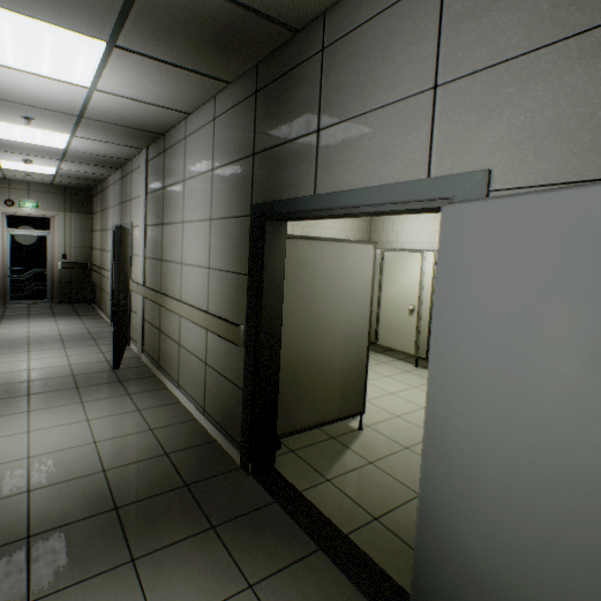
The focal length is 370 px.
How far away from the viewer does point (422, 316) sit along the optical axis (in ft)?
20.3

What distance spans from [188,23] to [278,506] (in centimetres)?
338

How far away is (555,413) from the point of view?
1.12m

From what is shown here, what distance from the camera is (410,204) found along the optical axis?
1.75 meters

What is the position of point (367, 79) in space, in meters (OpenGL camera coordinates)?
(0.36, 1.20, -1.93)

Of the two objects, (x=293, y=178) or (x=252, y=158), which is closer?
(x=293, y=178)

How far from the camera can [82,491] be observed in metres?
2.73

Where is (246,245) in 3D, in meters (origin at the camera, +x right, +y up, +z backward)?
(-0.46, 0.47, -3.04)

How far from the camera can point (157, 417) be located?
395 centimetres

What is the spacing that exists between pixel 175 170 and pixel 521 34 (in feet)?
12.9

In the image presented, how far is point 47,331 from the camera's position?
7.11 metres

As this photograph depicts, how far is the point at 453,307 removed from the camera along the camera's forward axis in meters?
1.47

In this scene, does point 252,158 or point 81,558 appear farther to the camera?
point 252,158

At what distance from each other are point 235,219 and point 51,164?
6.02 metres

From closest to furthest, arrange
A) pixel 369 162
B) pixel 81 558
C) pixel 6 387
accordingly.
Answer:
pixel 369 162 < pixel 81 558 < pixel 6 387

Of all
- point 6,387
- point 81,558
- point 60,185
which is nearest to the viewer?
point 81,558

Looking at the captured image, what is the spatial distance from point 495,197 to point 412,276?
5.10 m

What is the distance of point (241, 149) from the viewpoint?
305 centimetres

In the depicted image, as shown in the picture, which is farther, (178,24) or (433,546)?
(178,24)

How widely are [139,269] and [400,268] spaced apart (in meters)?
4.41

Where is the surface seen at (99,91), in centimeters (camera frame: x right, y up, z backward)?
(-197, 205, -339)

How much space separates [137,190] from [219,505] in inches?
200

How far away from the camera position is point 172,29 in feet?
7.68
